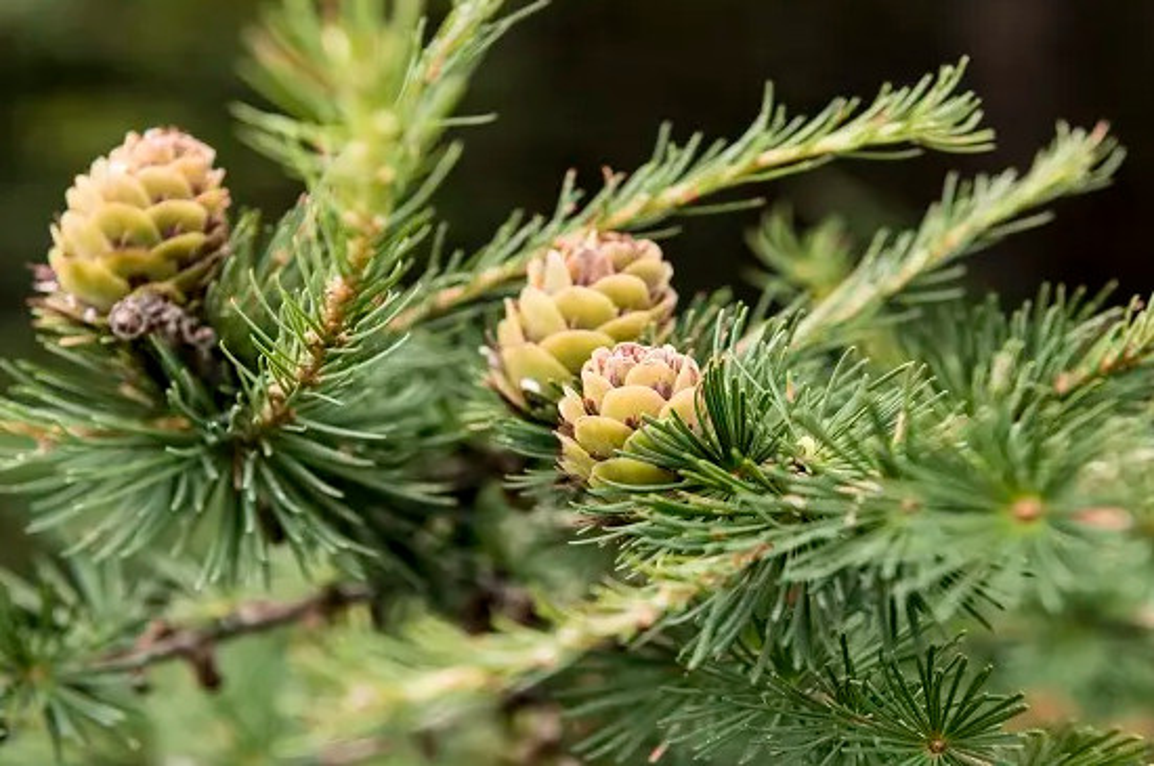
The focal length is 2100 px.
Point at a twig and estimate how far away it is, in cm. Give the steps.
Location: (229, 628)
Edge pixels: (91, 670), (370, 590)
Span in pixels = sqrt((370 - 91)**2 + (670 - 590)**2) = 290 px
Actual span ~ 4.1 cm
Distance = focal length * actual span / span in pixels = 2100 * 4.1 / 290 = 29.7 cm
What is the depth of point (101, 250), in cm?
25.8
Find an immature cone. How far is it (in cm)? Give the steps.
Location: (578, 311)
Edge pixels: (489, 383), (659, 248)
Span in pixels = sqrt((659 - 489)**2 + (383 - 248)**2) = 217 px
Actual span ~ 2.6 cm
Distance = focal length * actual span / span in pixels = 2100 * 2.6 / 217 = 25.2 cm
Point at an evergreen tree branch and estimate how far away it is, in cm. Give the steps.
Location: (727, 171)
Edge pixels: (395, 326), (970, 95)
Span in pixels = sqrt((970 - 395)**2 + (326 - 95)**2) = 620 px
Actual span ~ 7.9 cm
Distance = focal length * actual span / span in pixels = 2100 * 7.9 / 620 = 26.8 cm
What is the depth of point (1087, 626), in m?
0.36
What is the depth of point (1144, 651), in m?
0.36
